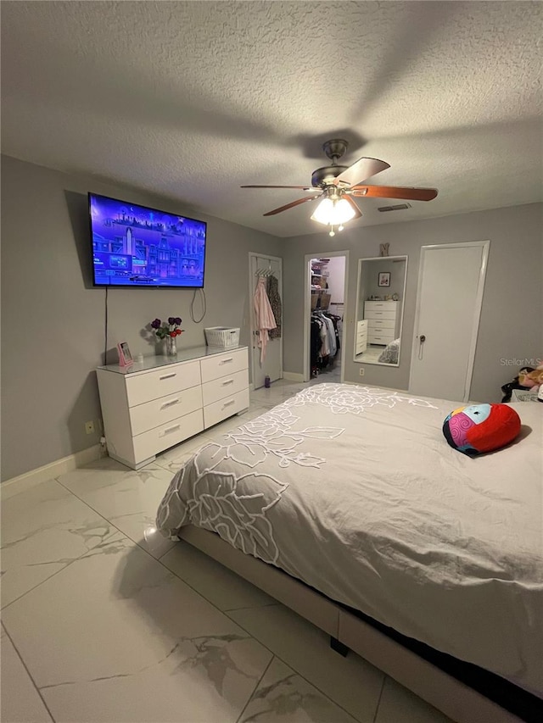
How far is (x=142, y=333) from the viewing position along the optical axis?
9.59 ft

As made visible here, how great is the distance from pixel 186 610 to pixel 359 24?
2.53 meters

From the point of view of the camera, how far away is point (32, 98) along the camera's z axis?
4.68 ft

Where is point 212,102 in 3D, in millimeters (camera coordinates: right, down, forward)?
(-294, -1293, 1464)

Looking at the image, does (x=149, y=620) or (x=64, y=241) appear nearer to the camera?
(x=149, y=620)

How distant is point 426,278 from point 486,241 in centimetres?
69

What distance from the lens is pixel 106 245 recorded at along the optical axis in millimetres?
2389

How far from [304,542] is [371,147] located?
7.60ft

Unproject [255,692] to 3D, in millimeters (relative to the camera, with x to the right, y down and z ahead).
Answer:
(-59, 1243, 1104)

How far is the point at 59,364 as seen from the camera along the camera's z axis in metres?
2.36

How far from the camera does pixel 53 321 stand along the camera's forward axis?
229cm

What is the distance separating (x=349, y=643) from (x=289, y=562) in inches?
14.4

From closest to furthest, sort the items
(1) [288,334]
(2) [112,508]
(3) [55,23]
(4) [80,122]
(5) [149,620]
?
1. (3) [55,23]
2. (5) [149,620]
3. (4) [80,122]
4. (2) [112,508]
5. (1) [288,334]

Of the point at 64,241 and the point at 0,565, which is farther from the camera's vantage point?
the point at 64,241

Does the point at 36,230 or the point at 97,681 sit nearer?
the point at 97,681

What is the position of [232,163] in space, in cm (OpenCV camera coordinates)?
(-28, -142, 210)

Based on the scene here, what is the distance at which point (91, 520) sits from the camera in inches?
77.4

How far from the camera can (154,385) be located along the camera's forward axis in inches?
99.9

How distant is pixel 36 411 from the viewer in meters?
2.27

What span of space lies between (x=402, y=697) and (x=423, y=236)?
408 cm

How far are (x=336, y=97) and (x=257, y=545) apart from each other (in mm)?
2137

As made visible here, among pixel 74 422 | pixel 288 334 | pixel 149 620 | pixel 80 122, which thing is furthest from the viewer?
pixel 288 334

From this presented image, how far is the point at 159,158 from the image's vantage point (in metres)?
2.04
